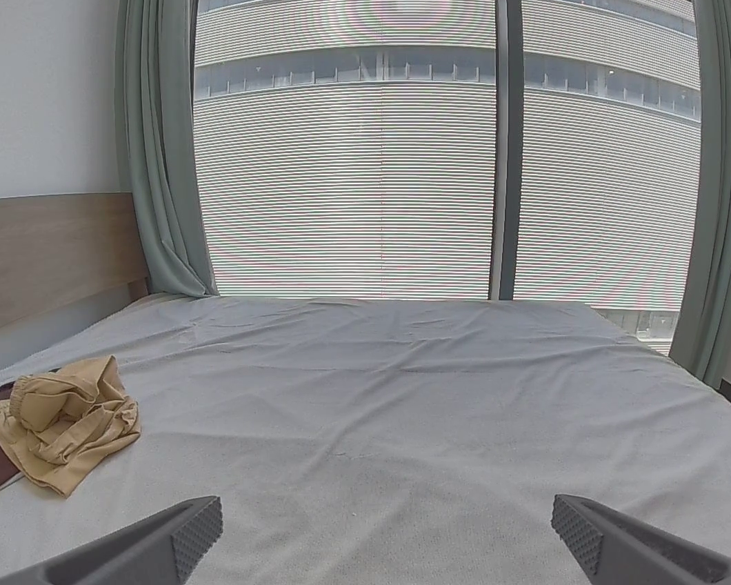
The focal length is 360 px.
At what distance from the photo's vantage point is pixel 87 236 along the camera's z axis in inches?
47.02

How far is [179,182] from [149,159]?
0.167 m

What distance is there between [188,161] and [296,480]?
1.397 m

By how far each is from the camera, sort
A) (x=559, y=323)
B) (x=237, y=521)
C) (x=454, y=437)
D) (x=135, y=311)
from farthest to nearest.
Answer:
(x=135, y=311)
(x=559, y=323)
(x=454, y=437)
(x=237, y=521)

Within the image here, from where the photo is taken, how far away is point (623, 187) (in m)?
1.277

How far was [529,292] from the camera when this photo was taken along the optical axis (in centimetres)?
142.7

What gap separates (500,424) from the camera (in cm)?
57.8

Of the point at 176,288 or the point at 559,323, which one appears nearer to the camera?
the point at 559,323

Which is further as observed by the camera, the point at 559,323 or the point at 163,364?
the point at 559,323

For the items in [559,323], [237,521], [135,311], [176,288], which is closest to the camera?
[237,521]

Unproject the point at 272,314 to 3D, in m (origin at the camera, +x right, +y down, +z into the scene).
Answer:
(-0.332, 0.077, 1.250)

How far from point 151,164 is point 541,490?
1682 mm

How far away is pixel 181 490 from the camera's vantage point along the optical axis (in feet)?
1.431

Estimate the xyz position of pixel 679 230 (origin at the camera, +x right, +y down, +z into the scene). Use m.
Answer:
(1.404, -0.309, 1.263)

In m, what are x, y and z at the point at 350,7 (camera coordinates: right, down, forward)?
(-0.078, -1.240, 1.337)

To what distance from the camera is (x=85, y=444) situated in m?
0.467

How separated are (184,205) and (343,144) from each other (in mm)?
722

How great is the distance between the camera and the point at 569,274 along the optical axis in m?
1.390

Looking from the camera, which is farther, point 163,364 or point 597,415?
point 163,364

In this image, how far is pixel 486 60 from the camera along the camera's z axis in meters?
1.358

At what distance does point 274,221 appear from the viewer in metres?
1.541

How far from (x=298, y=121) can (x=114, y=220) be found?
2.904ft

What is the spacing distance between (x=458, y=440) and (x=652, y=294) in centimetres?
142.6
